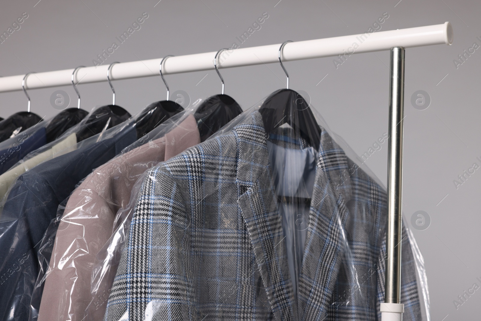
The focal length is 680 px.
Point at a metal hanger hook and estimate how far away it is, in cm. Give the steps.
Position in the image: (281, 62)
Edges: (282, 43), (287, 88)
Apparent size = √((287 − 282)² + (88 − 43)²) = 45 px
Real size ≈ 6.4 cm
Depth = focal length × real size ÷ apparent size = 680 × 6.4 ÷ 45 = 96.7 cm
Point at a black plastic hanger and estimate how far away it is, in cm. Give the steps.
Position in the image: (293, 117)
Edges: (279, 48), (307, 205)
Apparent size = √((307 − 279)² + (205 − 48)²) = 159 px
Real size ≈ 22.7 cm
Depth = focal length × real size ÷ apparent size = 680 × 22.7 ÷ 159 = 97.1 cm
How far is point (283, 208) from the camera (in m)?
0.948
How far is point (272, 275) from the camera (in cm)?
88.2
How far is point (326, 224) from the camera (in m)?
0.944
